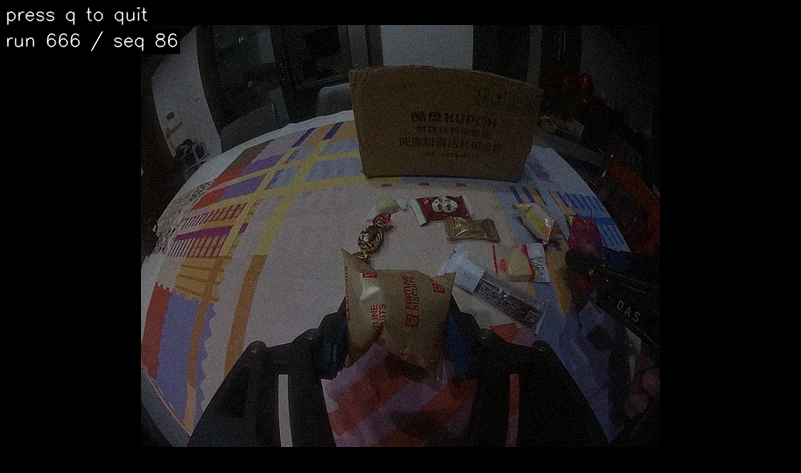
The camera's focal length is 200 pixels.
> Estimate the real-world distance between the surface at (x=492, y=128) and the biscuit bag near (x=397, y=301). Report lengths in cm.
22.7 cm
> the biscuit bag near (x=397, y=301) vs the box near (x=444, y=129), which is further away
the box
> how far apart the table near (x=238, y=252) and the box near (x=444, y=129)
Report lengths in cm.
30.3 cm
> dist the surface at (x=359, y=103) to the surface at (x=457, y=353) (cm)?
23.9 cm
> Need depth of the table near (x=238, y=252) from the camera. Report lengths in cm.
20.3 cm
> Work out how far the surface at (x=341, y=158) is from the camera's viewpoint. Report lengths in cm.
31.7 cm
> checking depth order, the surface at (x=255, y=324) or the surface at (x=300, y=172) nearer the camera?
the surface at (x=255, y=324)
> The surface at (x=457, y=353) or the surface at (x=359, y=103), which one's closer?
the surface at (x=457, y=353)
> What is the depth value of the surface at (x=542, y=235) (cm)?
17.0 cm
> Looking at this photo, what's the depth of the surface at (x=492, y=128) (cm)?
19.1 cm
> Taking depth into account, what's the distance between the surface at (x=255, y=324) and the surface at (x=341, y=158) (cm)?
28.8 cm
